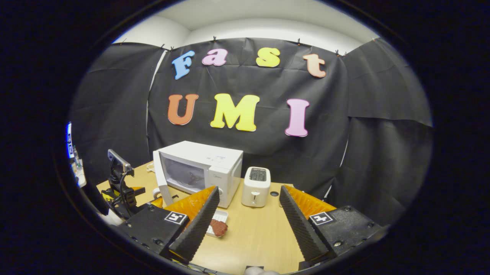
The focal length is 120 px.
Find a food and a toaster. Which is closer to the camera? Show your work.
Food: at (219, 228), depth ~ 32.0 cm
Toaster: at (255, 187), depth ~ 50.9 cm
Comparison: 32.0 < 50.9
Answer: food
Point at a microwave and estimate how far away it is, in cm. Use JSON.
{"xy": [214, 160], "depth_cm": 52.9}
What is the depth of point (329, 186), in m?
0.85
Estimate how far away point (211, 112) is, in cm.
93.8
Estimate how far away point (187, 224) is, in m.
0.06
